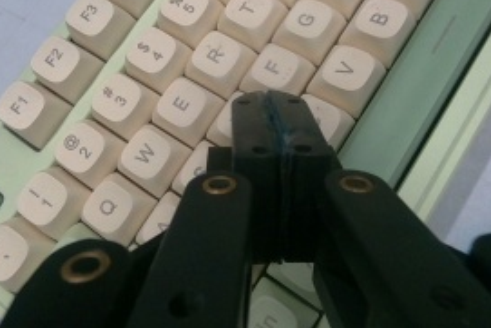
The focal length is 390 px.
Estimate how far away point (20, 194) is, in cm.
11.9
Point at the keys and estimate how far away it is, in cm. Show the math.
Pixel: (272, 69)
Endpoints: (255, 63), (300, 90)
Span in pixels = √((300 − 255)² + (90 − 63)²) = 52 px
Physical span ≈ 1.6 cm
Depth = focal length × physical span ÷ span in pixels = 390 × 1.6 ÷ 52 = 12.0 cm
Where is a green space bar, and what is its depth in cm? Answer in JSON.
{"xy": [441, 46], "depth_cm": 11.1}
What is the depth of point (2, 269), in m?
0.114
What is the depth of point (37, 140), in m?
0.130
